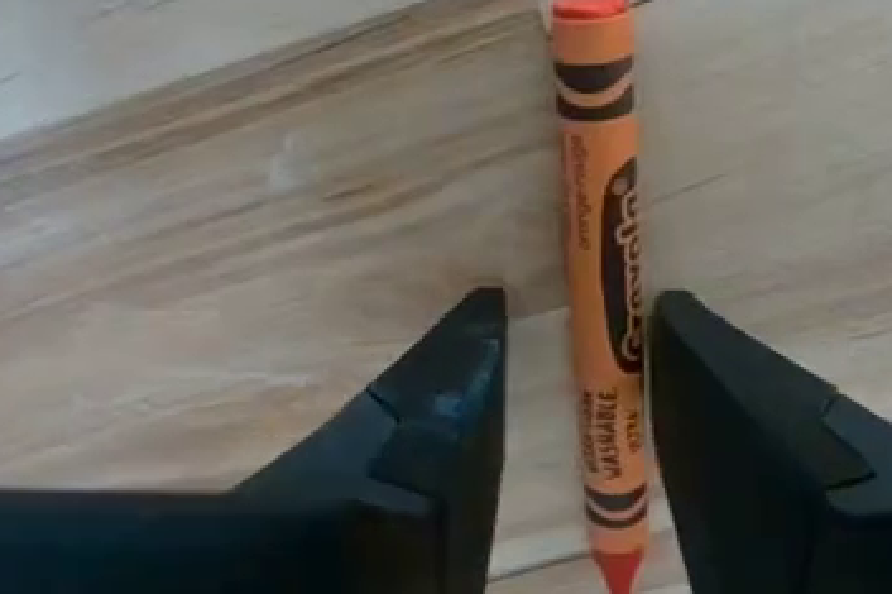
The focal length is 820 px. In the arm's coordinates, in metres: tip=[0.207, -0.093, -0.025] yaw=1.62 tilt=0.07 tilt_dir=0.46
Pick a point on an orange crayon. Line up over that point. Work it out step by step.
Orange crayon: at (597, 299)
Going straight down, the gripper lands at: (583, 334)
Error right in the image: about 0.000 m
Error up in the image: about 0.013 m
Image right, in the arm's axes = (cos(yaw), sin(yaw)) = (cos(1.62), sin(1.62)) = (-0.049, 0.999)
Image up, in the arm's axes = (-sin(yaw), cos(yaw)) = (-0.999, -0.049)
Move = error right * image right + error up * image up = 0.000 * (-0.049, 0.999) + 0.013 * (-0.999, -0.049) = (-0.013, -0.001) m
Goal = tip + move = (0.207, -0.093) + (-0.013, -0.001) = (0.194, -0.094) m
Length of the move = sqrt((-0.013)^2 + (-0.001)^2) = 0.013 m
Already lined up (within 0.02 m)? 0.013 < 0.02, so yes
